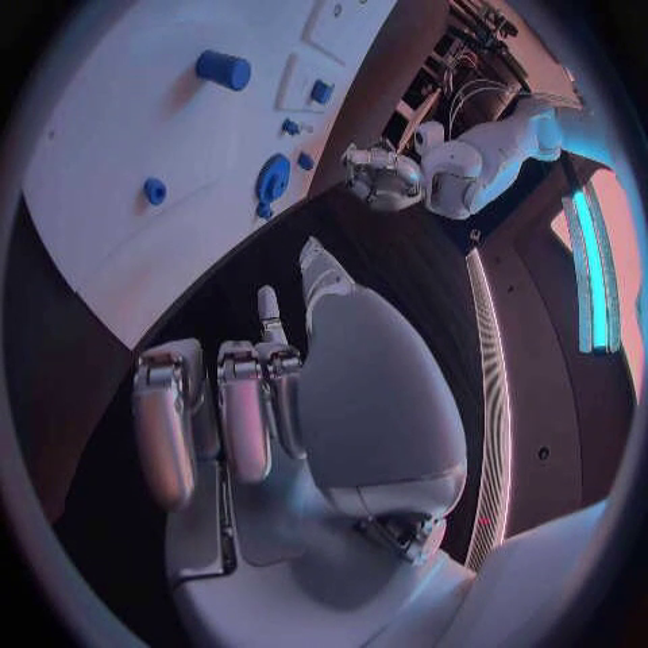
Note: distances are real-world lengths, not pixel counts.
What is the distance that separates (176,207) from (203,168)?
36 millimetres

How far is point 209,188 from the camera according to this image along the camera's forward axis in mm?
140

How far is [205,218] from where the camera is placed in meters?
0.161

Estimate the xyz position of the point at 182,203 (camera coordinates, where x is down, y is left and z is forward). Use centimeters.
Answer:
(-8.6, 12.1, 12.0)

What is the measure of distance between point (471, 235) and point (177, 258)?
3045 mm

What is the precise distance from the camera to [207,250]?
0.197 meters

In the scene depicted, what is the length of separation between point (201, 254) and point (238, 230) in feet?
0.213

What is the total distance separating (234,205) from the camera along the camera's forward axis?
192mm

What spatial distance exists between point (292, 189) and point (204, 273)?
0.643 ft

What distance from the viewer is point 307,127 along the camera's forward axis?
0.650ft

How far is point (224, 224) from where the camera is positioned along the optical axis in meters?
0.199

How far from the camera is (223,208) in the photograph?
178mm

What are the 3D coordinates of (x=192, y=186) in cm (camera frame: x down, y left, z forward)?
(-9.3, 10.8, 11.5)

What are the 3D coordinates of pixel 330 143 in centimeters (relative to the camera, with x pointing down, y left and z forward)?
(-28.3, -2.0, 28.9)

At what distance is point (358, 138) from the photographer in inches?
15.05

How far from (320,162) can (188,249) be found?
0.291 metres

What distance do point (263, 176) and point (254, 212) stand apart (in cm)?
5.9

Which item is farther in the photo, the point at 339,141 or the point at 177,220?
the point at 339,141

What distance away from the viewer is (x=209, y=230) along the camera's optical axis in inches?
7.06
